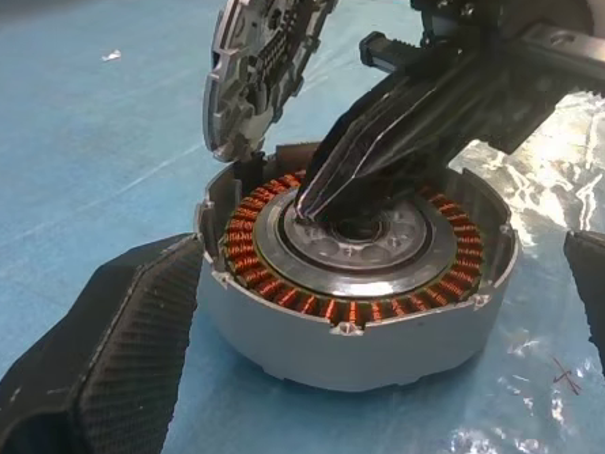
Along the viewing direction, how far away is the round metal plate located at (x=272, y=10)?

14.1 centimetres

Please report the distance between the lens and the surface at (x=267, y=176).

18.0 centimetres

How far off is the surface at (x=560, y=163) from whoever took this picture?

24.5 centimetres

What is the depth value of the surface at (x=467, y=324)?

13.2 centimetres

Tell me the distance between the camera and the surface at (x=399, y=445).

12.8 centimetres

